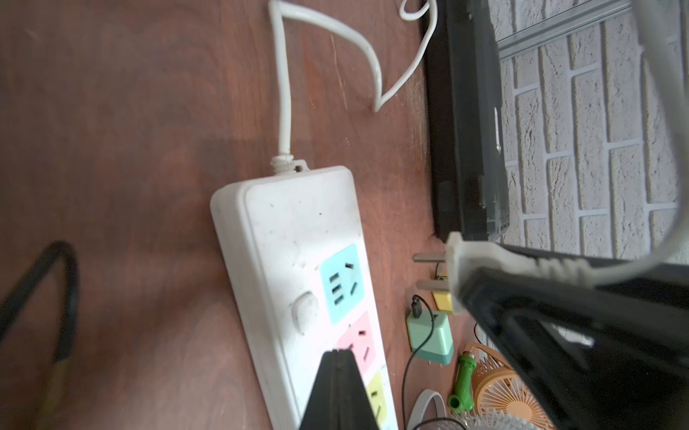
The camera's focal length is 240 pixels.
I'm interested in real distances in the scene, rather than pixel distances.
<question>How far from the spot at pixel (577, 134) is the spot at pixel (136, 200)?</question>
<answer>29.4 inches</answer>
<question>Depth estimate for the spot at pixel (577, 134), please.</question>
<answer>20.5 inches</answer>
<question>is the spot at pixel (398, 346) behind the spot at pixel (583, 145) depth-wise</question>
<answer>No</answer>
<question>Compute the depth of the spot at pixel (505, 344) in camera coordinates.</question>
<answer>3.4 inches</answer>
